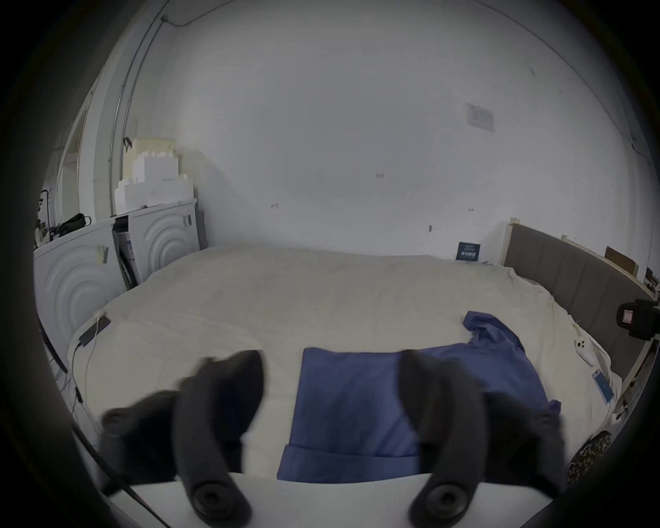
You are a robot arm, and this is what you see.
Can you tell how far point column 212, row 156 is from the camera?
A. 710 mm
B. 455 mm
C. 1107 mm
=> C
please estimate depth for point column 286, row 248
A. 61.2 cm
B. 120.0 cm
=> B
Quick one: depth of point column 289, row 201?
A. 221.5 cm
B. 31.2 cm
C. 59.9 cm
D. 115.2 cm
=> D
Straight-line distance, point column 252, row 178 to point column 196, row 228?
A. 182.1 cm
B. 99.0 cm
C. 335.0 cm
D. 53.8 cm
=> D
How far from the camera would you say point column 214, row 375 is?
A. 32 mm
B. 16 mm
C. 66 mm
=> C
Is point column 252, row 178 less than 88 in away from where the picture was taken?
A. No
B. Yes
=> B
